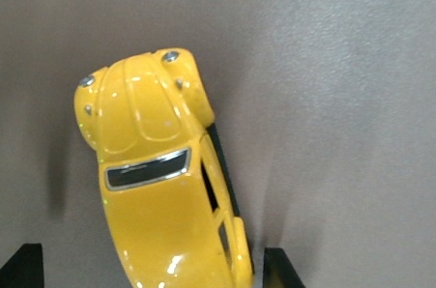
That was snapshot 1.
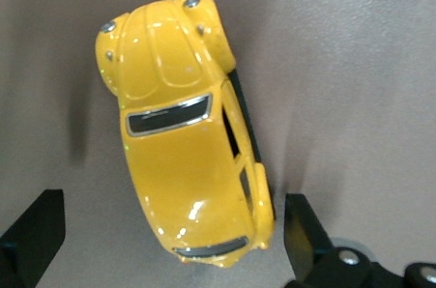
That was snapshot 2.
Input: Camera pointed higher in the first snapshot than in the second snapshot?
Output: yes
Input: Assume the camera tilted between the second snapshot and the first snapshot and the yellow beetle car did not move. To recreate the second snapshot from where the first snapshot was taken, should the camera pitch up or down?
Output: down
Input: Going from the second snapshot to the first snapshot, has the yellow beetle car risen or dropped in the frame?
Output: dropped
